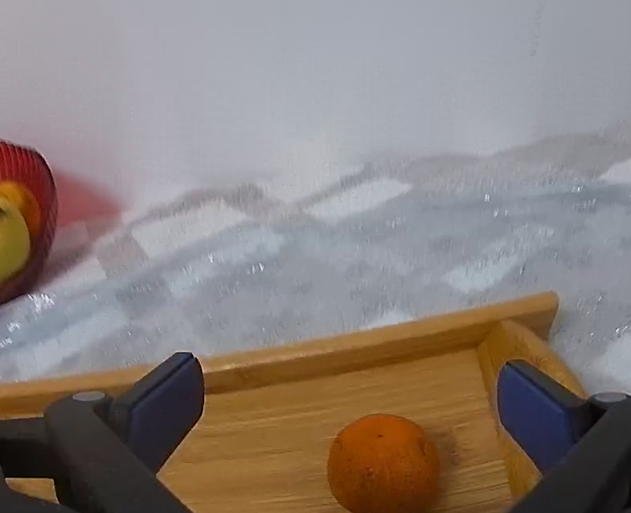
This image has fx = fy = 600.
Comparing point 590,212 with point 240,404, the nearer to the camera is point 240,404.
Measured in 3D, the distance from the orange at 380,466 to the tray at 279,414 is 8.7 cm.
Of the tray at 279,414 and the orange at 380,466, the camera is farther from the tray.
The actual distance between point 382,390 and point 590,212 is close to 20.8 cm.
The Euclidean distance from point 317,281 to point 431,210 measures 10.8 cm.
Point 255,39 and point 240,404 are 37.5 cm apart.
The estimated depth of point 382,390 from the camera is 27.8 cm.
